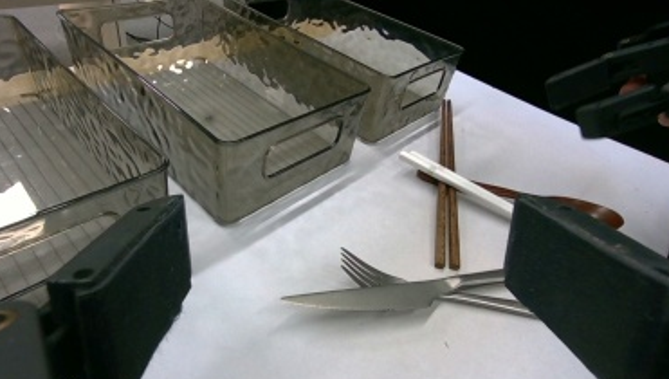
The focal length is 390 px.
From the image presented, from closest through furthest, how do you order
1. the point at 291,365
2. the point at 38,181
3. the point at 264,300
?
the point at 291,365 < the point at 264,300 < the point at 38,181

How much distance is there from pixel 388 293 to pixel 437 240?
7.6cm

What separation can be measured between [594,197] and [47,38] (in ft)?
2.115

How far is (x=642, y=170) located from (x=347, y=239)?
0.399m

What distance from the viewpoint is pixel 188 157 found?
277mm

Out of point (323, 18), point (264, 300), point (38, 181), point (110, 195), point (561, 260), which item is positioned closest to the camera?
point (561, 260)

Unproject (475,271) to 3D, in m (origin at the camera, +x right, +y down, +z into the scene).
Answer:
(0.106, 0.062, 0.302)

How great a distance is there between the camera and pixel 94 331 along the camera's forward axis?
2.36 inches

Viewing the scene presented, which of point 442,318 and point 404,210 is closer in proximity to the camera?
point 442,318

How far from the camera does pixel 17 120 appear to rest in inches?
12.94

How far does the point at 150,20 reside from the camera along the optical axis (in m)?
0.414

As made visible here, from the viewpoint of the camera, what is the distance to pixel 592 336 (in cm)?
7.3

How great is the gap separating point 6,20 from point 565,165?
0.570m

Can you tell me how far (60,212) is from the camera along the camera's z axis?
17.8 centimetres

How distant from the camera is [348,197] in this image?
1.110 ft

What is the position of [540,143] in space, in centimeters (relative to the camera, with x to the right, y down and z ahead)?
(24.6, -5.5, 47.8)

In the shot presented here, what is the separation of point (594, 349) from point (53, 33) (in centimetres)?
60.4

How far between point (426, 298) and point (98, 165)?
0.888 feet

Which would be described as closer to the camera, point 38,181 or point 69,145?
point 38,181

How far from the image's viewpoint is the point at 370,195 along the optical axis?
1.136ft

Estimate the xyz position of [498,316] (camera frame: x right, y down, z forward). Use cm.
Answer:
(11.3, 8.7, 27.4)

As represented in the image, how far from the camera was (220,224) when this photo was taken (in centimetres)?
28.8

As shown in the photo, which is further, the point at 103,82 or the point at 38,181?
the point at 103,82
